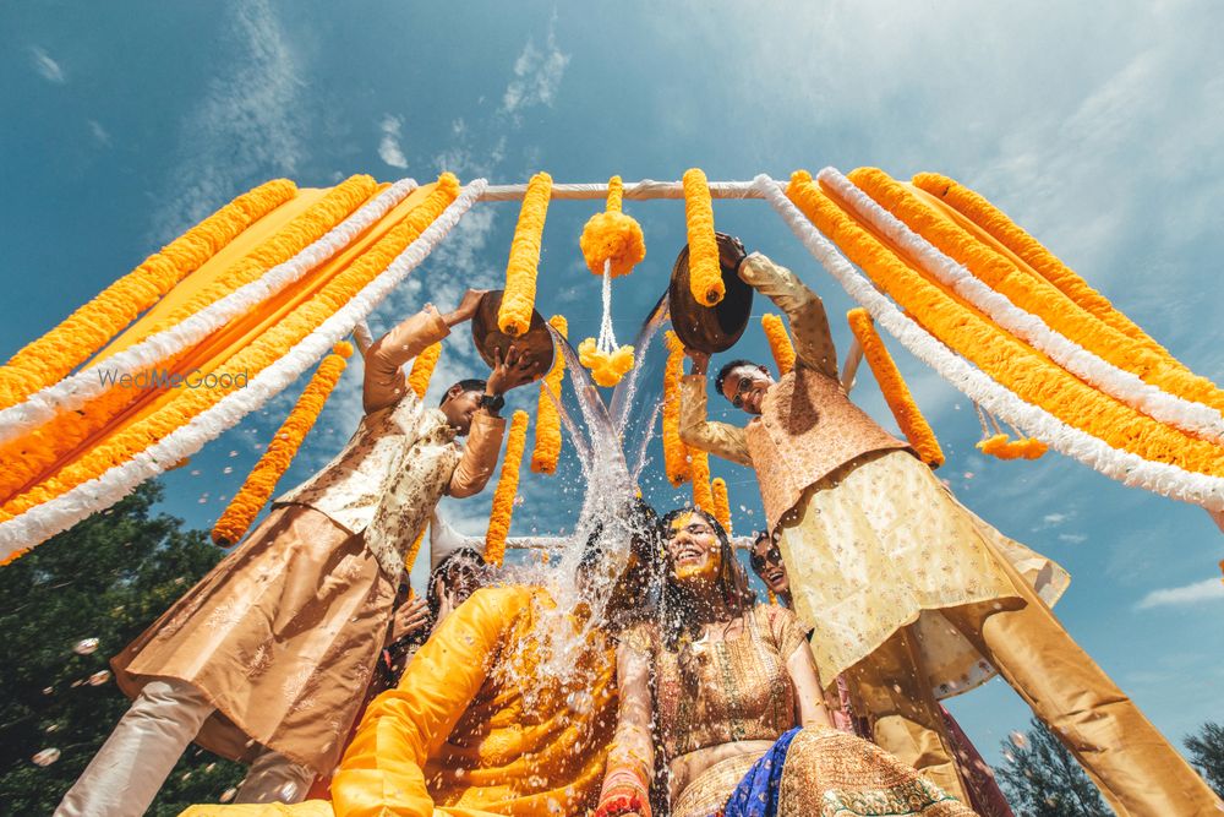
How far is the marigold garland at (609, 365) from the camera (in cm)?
268.0
